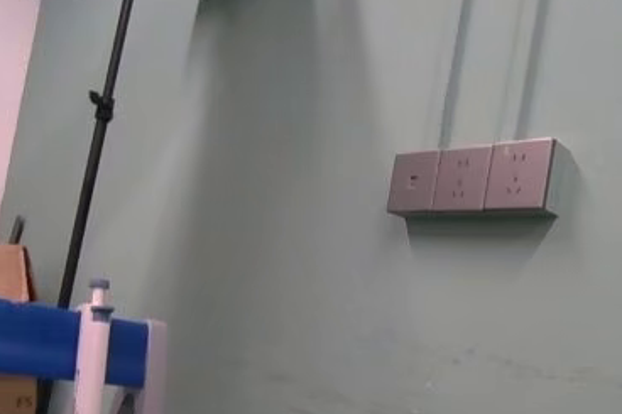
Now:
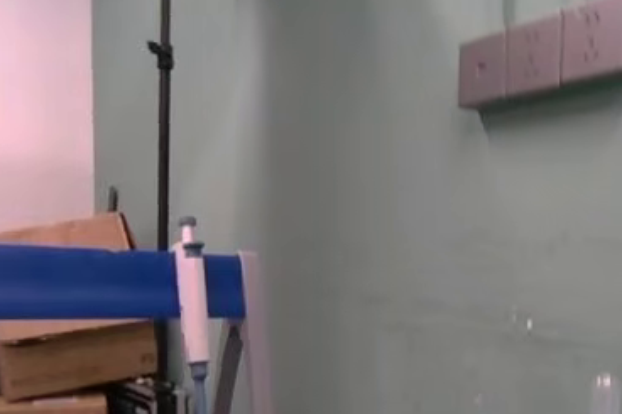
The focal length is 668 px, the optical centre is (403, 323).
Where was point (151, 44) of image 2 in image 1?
[92, 94]
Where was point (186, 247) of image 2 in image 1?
[94, 310]
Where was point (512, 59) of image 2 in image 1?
[443, 179]
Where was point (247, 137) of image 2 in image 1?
[174, 198]
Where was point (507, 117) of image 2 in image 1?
[431, 230]
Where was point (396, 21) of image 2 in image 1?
[340, 120]
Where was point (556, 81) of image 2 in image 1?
[480, 207]
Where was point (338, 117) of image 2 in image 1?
[270, 197]
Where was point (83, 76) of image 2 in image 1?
[12, 103]
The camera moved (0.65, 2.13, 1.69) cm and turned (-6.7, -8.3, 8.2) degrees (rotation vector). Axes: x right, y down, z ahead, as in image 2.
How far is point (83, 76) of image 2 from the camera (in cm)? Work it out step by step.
Match in image 1: (12, 103)
Lens distortion: small
Without the rotation = (12, 103) rotated by (6.7, 8.3, -8.2) degrees = (89, 83)
Disparity in y = 83 - 76 = 7 px, too small to triangulate
Estimated depth ≈ 235.5 cm
